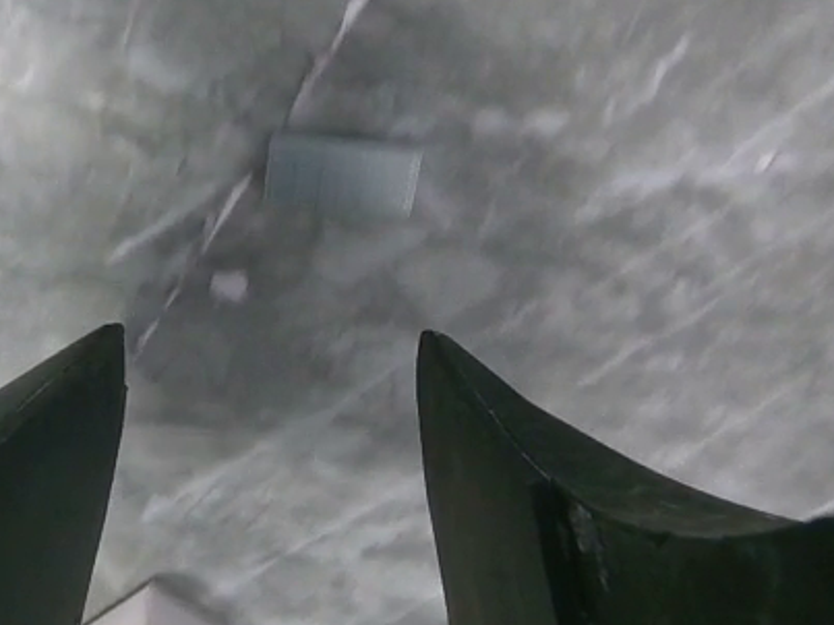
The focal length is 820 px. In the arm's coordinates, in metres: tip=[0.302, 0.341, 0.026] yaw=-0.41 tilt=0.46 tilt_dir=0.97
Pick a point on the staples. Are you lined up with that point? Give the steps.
Staples: pixel (340, 174)
Going straight down, the gripper lands at: (264, 318)
Gap right in the image ≈ 0.015 m
Gap up in the image ≈ 0.029 m
Image right, in the arm's axes = (cos(yaw), sin(yaw)) = (cos(-0.41), sin(-0.41)) = (0.917, -0.399)
Image up, in the arm's axes = (-sin(yaw), cos(yaw)) = (0.399, 0.917)
Move = gap right × image right + gap up × image up = 0.015 × (0.917, -0.399) + 0.029 × (0.399, 0.917) = (0.025, 0.021) m
Goal = tip + move = (0.302, 0.341) + (0.025, 0.021) = (0.327, 0.362) m
Length of the move = √(0.025² + 0.021²) = 0.033 m
Lined up (within 0.02 m)? 0.033 ≥ 0.02, so no
